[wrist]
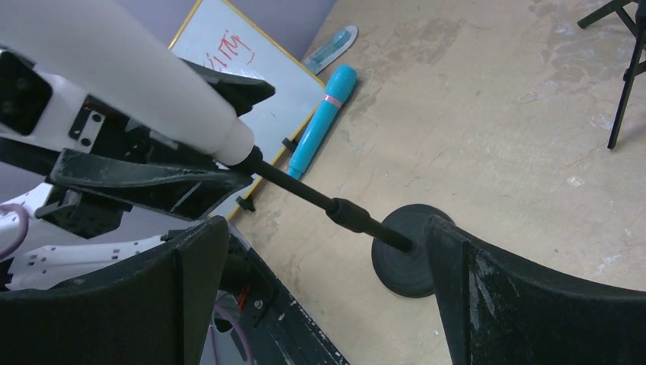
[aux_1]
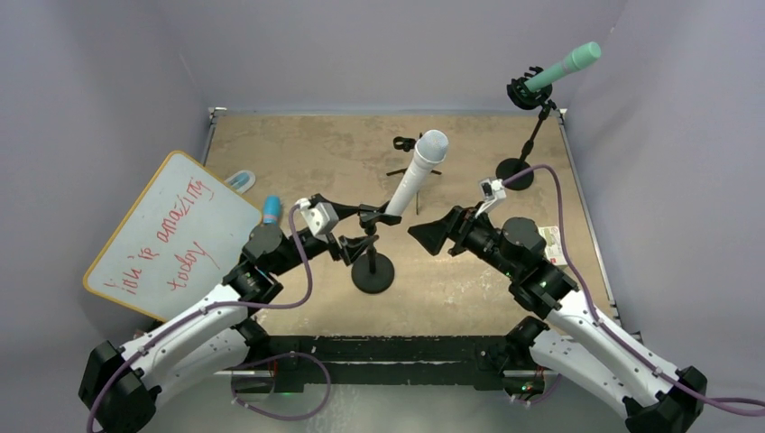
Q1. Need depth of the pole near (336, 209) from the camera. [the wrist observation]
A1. 11.4 inches

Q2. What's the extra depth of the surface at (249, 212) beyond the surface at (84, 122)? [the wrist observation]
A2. 17.3 inches

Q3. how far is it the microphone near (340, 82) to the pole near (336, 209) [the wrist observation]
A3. 13.4 inches

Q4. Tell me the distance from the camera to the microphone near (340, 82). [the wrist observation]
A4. 22.2 inches

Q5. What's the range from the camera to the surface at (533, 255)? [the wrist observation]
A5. 12.1 inches

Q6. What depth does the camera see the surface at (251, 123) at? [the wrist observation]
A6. 24.3 inches

